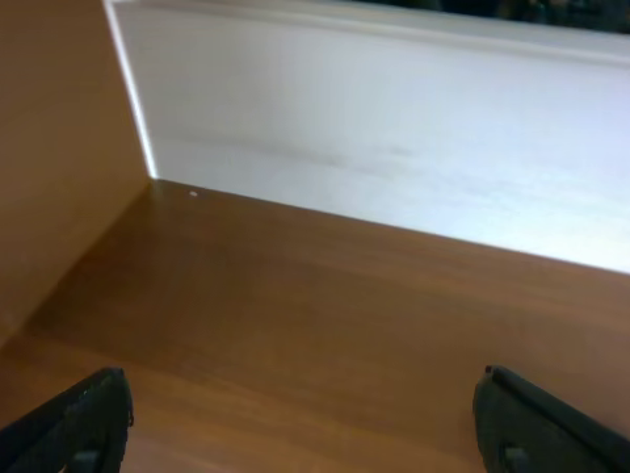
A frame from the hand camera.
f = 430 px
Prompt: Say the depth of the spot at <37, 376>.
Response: 0.589 m

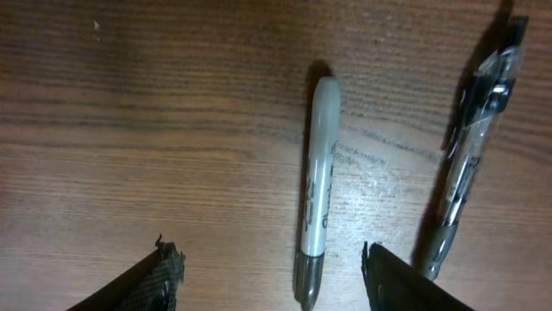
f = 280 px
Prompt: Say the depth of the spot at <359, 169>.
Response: 0.133 m

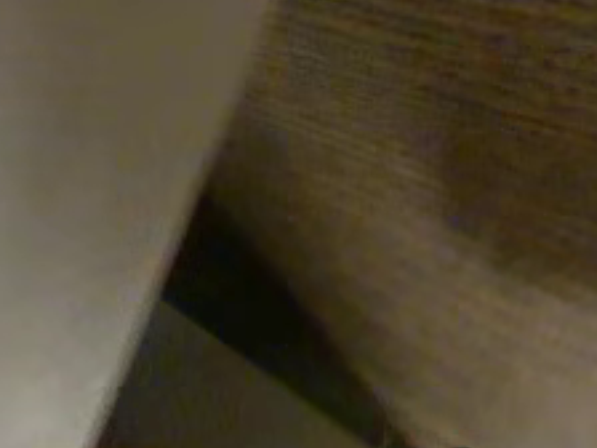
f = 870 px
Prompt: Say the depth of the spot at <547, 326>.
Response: 0.115 m

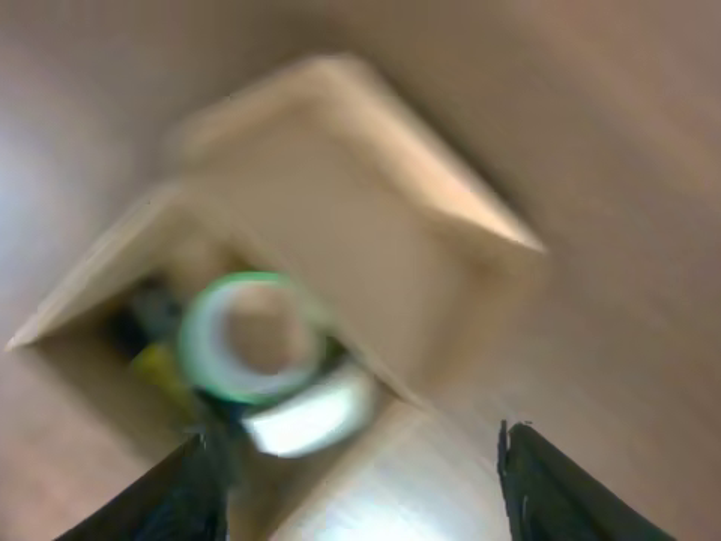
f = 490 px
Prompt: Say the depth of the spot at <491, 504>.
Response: 0.387 m

